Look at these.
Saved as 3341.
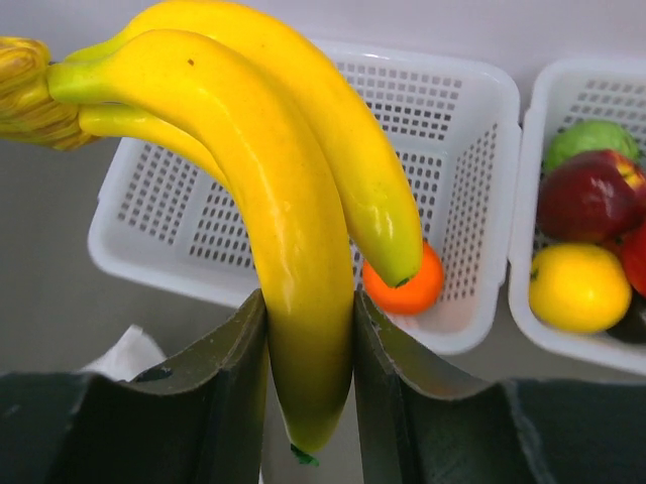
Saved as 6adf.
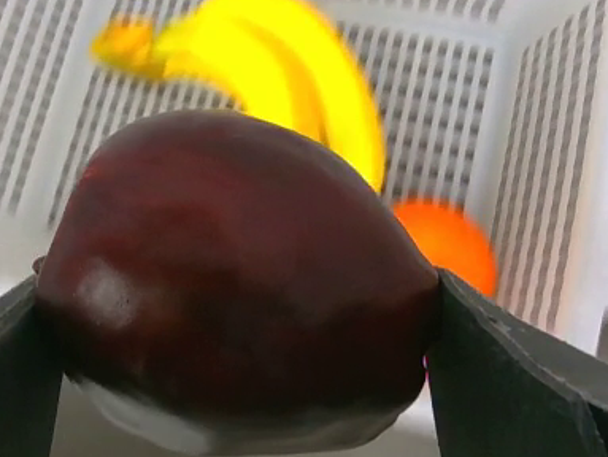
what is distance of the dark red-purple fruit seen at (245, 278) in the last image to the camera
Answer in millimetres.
Looks like 106 mm.
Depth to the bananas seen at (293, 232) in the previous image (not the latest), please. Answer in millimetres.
Approximately 112 mm.
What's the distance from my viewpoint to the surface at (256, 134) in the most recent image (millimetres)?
The depth is 122 mm.
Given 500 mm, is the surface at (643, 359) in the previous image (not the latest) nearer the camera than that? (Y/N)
Y.
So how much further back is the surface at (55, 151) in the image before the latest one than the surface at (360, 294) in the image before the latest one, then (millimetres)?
Close to 355 mm.
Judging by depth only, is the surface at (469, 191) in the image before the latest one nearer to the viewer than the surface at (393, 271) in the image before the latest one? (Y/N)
N.
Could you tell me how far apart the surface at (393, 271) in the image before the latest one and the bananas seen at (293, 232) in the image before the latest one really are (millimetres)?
~46 mm
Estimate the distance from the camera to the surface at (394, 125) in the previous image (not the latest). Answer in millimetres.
Its depth is about 431 mm.
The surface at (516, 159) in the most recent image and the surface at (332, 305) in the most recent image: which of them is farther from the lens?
It would be the surface at (516, 159) in the most recent image.
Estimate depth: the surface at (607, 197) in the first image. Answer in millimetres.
About 300 mm from the camera.
